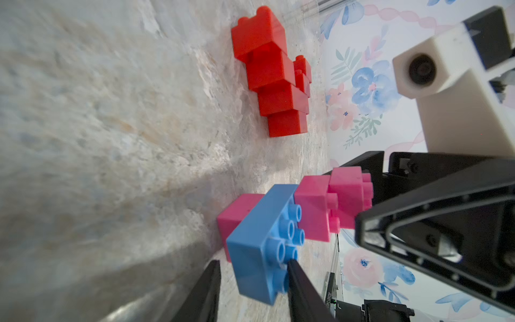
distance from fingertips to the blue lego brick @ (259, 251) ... 2.6 cm
